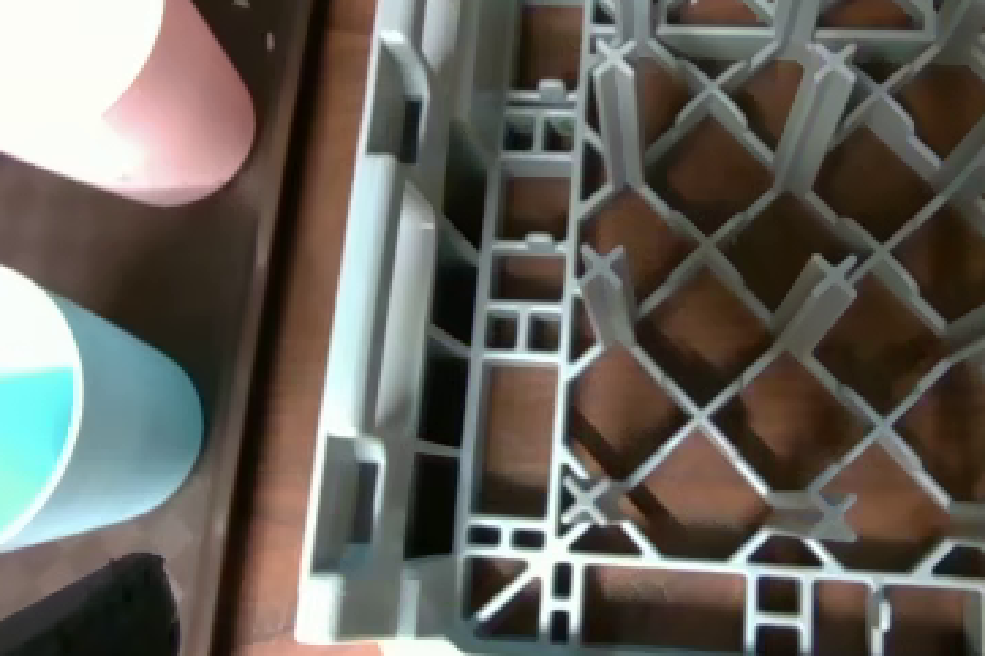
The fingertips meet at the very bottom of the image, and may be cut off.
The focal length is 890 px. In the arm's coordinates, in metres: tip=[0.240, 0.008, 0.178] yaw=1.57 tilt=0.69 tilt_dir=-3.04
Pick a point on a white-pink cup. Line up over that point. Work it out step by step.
White-pink cup: pixel (66, 66)
Where the gripper would land: (642, 572)
Offset right in the image ≈ -0.167 m
Offset up in the image ≈ 0.143 m
Image right, in the arm's axes = (cos(yaw), sin(yaw)) = (cos(1.57), sin(1.57)) = (0.001, 1.000)
Image up, in the arm's axes = (-sin(yaw), cos(yaw)) = (-1.000, 0.001)
Move = offset right × image right + offset up × image up = -0.167 × (0.001, 1.000) + 0.143 × (-1.000, 0.001) = (-0.143, -0.167) m
New position = tip + move = (0.240, 0.008) + (-0.143, -0.167) = (0.097, -0.159) m
Length of the move = √((-0.143)² + (-0.167)²) = 0.220 m
Lined up to begin with (within 0.02 m)? 0.220 ≥ 0.02, so no
